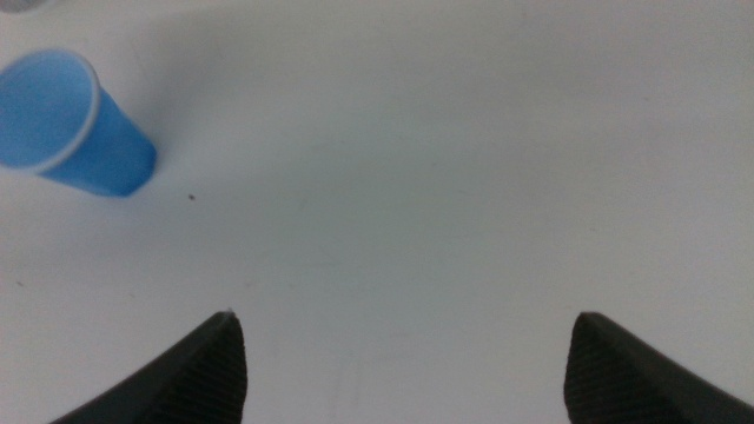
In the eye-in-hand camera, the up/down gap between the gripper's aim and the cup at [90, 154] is 0.003 m up.
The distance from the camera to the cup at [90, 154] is 0.285 m.
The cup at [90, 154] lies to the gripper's left.
